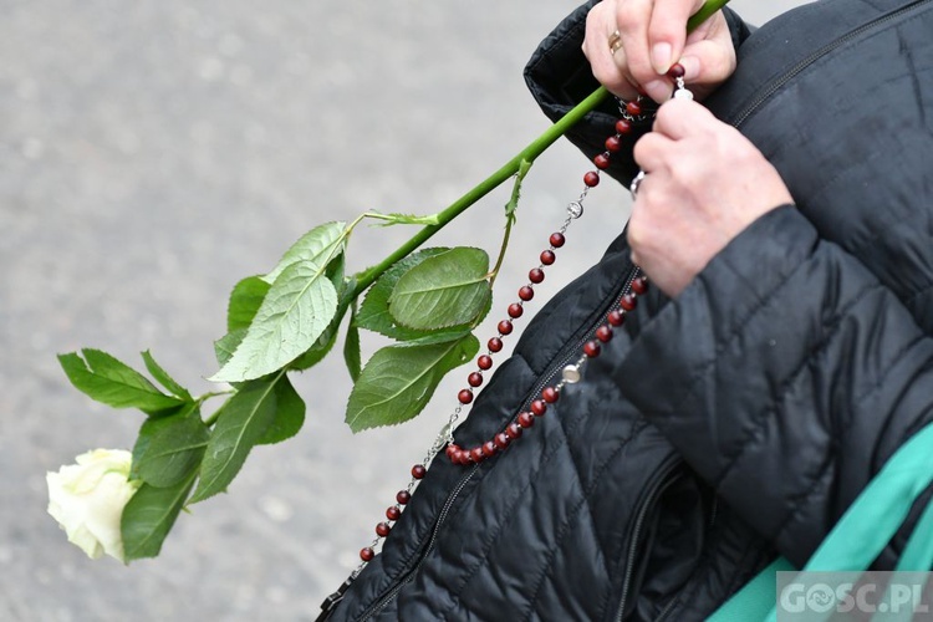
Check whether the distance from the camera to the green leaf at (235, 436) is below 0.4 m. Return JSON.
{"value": false}

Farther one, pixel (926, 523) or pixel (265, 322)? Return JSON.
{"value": "pixel (265, 322)"}

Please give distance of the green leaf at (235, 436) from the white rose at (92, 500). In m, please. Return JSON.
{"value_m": 0.085}

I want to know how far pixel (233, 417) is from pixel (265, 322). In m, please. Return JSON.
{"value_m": 0.064}

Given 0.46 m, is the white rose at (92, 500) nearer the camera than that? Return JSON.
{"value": false}

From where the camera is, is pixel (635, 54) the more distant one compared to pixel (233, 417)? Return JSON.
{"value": false}

